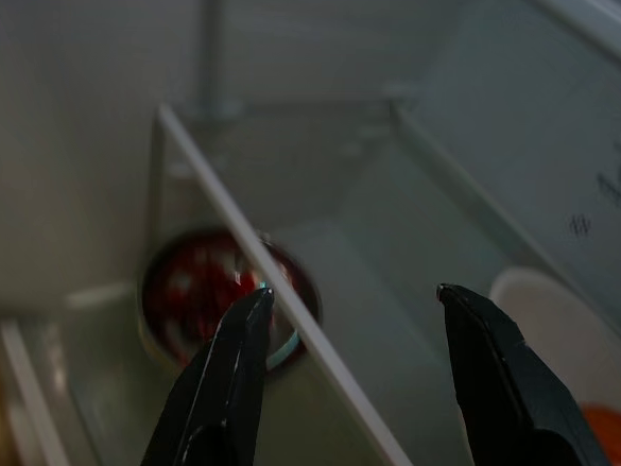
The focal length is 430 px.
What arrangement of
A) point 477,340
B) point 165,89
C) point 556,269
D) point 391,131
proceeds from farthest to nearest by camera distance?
1. point 391,131
2. point 556,269
3. point 165,89
4. point 477,340

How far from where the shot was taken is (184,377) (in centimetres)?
7.7

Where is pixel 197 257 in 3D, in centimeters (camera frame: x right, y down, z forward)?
(-11.2, 2.4, 43.3)

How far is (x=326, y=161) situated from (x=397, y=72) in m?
0.121

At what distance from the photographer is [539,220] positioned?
392mm

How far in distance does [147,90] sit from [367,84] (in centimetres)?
22.1

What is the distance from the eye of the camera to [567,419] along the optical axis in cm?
6.6

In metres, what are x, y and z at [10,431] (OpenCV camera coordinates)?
(-0.241, 0.160, 0.356)

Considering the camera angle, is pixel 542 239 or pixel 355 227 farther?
pixel 355 227

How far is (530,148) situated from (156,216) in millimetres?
345

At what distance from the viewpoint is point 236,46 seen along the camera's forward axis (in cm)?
30.9

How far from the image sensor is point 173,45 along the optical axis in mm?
281

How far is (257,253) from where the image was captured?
0.245 m

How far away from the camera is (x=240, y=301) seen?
9.9 centimetres

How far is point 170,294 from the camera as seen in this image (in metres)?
0.412

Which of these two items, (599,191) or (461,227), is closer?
(599,191)

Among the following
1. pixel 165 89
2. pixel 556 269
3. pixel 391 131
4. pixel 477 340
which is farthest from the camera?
pixel 391 131

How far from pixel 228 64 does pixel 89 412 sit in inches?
12.44

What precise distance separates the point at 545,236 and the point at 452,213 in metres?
0.100

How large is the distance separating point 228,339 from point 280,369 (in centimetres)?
31.0

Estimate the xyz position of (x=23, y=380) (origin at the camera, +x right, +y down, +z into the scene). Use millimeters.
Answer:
(-242, 124, 372)

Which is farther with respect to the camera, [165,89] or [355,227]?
[355,227]

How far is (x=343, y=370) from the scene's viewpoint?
0.697ft
